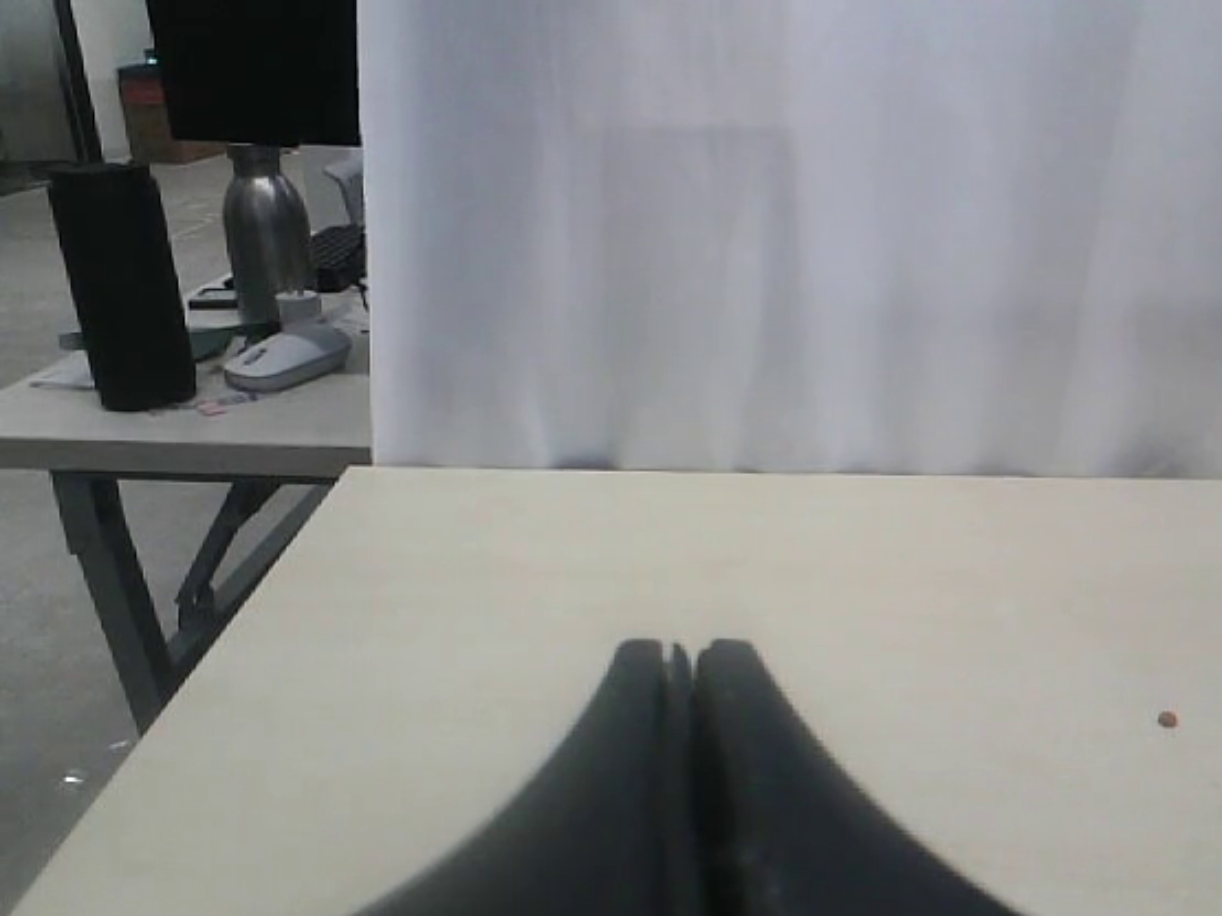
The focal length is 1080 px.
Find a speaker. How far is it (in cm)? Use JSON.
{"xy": [111, 219], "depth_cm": 82.0}
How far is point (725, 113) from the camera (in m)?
0.603
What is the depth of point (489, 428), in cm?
70.2
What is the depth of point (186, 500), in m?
2.011
